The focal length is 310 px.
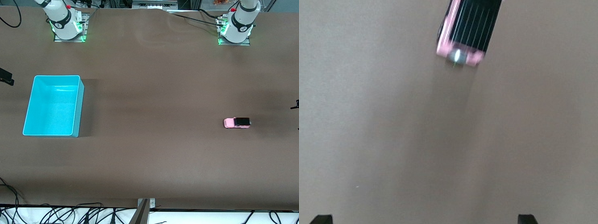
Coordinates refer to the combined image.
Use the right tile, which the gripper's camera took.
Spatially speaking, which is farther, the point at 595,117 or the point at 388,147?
the point at 595,117

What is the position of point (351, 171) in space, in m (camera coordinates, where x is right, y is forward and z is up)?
(-0.109, 0.353, -0.067)

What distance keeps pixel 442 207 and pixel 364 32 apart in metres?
0.22

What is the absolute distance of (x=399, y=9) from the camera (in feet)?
1.11

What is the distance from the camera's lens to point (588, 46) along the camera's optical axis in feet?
1.28

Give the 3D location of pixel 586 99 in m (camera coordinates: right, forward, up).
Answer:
(0.176, 0.399, 0.016)

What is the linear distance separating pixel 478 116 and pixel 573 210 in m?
0.18

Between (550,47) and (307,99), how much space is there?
0.29m

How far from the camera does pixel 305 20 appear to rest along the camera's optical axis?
0.32 meters

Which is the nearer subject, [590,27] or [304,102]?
[304,102]

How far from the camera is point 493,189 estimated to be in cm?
39.3

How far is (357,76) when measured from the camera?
0.34 m

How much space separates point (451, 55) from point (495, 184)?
170mm

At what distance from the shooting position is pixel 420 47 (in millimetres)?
346

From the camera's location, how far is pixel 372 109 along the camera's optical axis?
1.141 ft

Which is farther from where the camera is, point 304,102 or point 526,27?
point 526,27

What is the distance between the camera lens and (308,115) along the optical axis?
1.096ft
